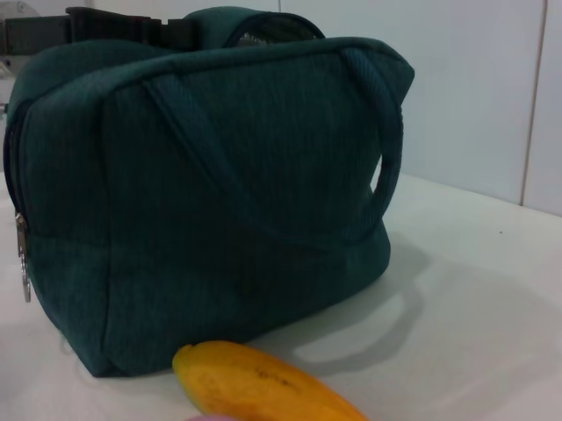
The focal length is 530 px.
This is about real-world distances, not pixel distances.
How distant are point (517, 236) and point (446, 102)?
0.507 ft

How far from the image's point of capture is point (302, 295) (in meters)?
0.364

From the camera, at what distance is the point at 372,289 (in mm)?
402

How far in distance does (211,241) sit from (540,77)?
32.5 centimetres

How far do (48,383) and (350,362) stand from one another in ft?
0.616

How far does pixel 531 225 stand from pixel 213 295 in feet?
1.000

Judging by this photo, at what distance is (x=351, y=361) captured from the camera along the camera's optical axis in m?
0.330

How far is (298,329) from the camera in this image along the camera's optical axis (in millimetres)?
366

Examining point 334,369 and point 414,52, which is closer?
point 334,369

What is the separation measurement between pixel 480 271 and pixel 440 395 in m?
0.147

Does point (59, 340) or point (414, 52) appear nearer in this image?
point (59, 340)

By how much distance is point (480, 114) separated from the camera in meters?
0.512

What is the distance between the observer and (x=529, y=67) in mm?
461

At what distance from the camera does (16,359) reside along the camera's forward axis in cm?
35.7

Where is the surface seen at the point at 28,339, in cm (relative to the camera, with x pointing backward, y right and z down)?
(-37.7, -18.1, 9.0)

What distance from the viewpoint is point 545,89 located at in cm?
45.6

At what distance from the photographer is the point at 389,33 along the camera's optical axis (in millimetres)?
566

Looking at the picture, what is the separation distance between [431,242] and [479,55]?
0.179 metres

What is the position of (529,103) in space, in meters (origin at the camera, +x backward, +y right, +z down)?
(-0.471, 0.213, -0.095)

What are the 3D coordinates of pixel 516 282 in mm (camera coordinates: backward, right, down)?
(-400, 172, 53)

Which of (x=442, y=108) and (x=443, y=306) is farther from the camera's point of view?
(x=442, y=108)
